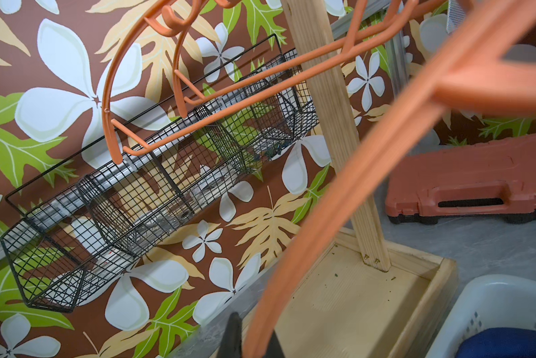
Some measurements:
the white basket near (500,300) L/R of the gripper: Right.
fingertip advance needed to reach the white basket near (500,300): 116 mm.
